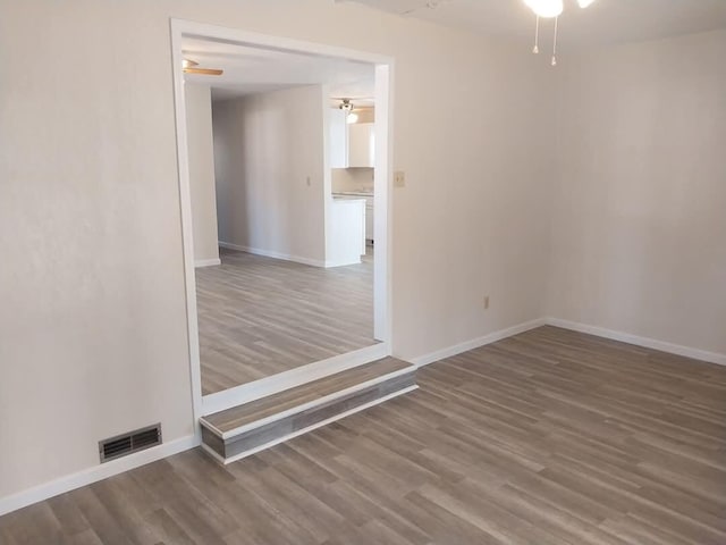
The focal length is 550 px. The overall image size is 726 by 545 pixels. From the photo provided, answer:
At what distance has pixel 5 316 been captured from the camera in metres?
2.38

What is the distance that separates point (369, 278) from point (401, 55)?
133 inches

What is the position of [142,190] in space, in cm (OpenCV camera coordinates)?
(-108, -40, 269)

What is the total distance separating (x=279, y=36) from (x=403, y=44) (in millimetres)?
1025

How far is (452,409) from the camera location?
3514 mm

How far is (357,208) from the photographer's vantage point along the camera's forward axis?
784 centimetres

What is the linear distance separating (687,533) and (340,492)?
4.97ft

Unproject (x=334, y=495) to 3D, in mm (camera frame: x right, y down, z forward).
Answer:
(-137, 1057, 2596)

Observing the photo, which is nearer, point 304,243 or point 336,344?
point 336,344

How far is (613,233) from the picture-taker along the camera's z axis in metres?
4.83

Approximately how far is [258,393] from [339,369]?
63 centimetres

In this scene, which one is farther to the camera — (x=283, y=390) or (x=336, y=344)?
(x=336, y=344)

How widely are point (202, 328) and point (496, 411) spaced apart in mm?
2545

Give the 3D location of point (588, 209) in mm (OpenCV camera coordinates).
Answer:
(2043, -571, 4965)

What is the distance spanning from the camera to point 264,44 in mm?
3023

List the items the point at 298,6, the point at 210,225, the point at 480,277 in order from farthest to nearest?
1. the point at 210,225
2. the point at 480,277
3. the point at 298,6

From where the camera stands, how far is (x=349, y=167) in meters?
10.0

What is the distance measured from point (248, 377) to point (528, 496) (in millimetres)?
1837

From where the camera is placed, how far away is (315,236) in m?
7.48

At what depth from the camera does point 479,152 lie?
442 centimetres

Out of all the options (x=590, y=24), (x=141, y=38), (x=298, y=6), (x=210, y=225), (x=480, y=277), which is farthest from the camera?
(x=210, y=225)

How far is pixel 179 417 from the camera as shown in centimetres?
298

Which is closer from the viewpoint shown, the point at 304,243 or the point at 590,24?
the point at 590,24
